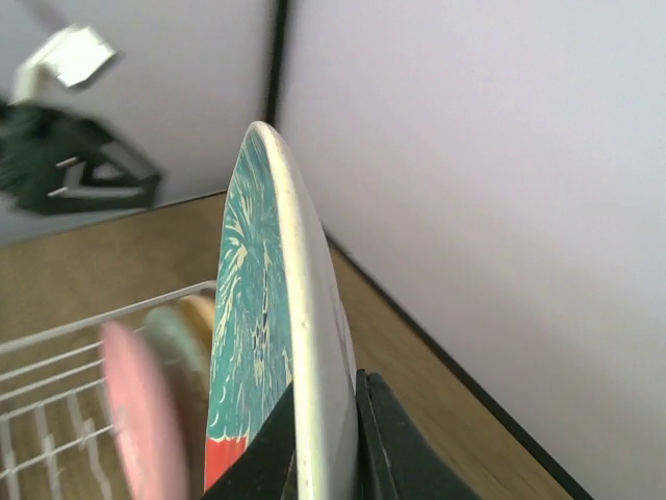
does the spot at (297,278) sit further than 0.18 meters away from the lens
no
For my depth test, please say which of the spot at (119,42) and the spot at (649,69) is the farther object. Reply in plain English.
From the camera's viewpoint, the farther of the spot at (119,42) and the spot at (649,69) is the spot at (119,42).
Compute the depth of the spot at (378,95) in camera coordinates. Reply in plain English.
The camera is separated from the spot at (378,95) by 0.634 meters.
